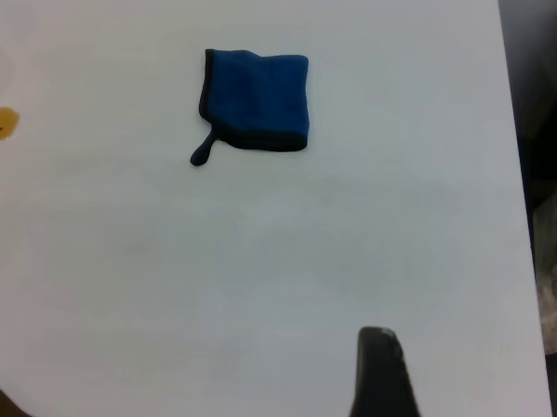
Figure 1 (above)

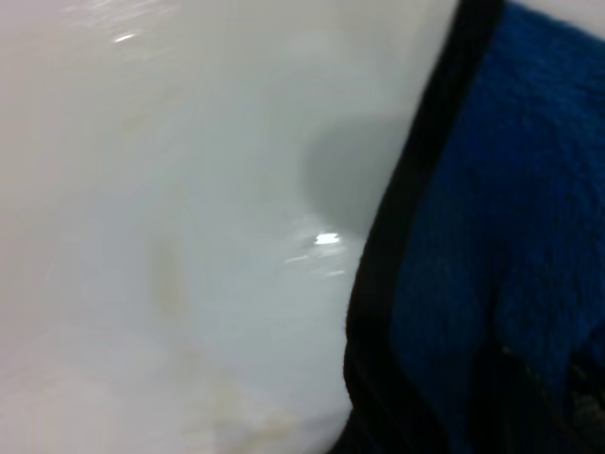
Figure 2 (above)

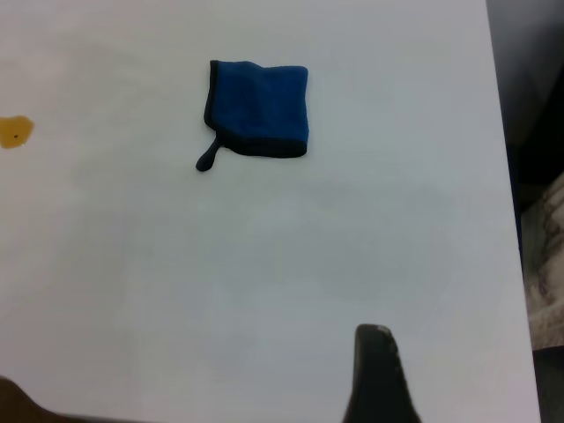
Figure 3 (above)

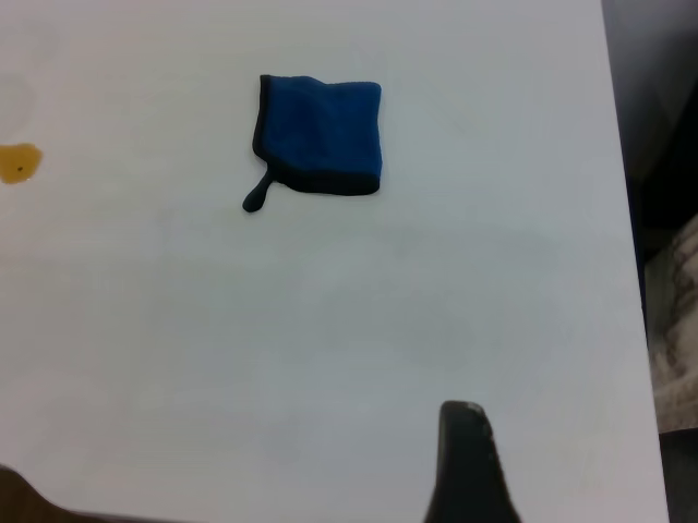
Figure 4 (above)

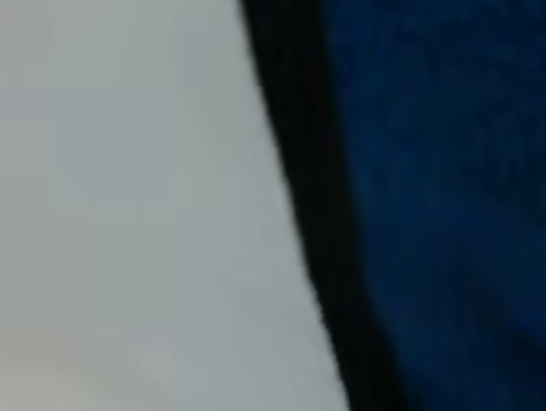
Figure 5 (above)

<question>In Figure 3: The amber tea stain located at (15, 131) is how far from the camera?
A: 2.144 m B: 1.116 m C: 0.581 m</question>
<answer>C: 0.581 m</answer>
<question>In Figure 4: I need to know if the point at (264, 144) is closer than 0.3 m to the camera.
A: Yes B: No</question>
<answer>B: No</answer>
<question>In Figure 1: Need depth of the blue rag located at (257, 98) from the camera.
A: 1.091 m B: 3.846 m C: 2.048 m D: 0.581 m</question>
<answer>D: 0.581 m</answer>
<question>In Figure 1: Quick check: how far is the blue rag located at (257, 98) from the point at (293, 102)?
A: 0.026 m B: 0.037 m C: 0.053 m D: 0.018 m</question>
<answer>B: 0.037 m</answer>
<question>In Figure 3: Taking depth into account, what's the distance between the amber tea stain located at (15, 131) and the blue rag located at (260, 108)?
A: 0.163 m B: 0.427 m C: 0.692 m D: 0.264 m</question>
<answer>D: 0.264 m</answer>
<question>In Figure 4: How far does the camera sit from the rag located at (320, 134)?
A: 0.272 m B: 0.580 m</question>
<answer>B: 0.580 m</answer>
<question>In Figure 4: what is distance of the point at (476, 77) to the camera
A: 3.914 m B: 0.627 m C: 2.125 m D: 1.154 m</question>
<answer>B: 0.627 m</answer>
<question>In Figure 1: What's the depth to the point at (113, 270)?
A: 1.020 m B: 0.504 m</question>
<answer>B: 0.504 m</answer>
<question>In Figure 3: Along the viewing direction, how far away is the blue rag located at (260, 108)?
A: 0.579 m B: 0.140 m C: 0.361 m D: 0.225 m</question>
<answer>A: 0.579 m</answer>
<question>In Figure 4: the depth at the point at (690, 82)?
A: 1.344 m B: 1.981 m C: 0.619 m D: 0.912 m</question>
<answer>D: 0.912 m</answer>
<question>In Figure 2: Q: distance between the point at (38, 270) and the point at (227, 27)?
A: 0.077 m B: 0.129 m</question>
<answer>A: 0.077 m</answer>
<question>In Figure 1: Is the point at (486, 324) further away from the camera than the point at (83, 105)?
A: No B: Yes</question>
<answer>A: No</answer>
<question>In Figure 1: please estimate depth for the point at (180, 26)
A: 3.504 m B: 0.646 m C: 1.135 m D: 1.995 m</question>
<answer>B: 0.646 m</answer>
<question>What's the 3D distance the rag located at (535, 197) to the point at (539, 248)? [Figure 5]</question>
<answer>0.006 m</answer>
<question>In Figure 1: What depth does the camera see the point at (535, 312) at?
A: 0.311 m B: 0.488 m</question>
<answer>B: 0.488 m</answer>
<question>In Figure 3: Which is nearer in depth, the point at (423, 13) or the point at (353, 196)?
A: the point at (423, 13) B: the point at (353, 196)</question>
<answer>B: the point at (353, 196)</answer>
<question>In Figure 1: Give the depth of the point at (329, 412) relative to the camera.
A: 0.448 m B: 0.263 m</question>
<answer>A: 0.448 m</answer>
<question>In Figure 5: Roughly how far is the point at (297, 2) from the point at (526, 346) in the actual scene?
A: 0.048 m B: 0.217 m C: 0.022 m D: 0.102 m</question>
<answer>A: 0.048 m</answer>
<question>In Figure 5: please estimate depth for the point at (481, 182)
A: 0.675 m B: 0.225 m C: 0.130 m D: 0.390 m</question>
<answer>C: 0.130 m</answer>
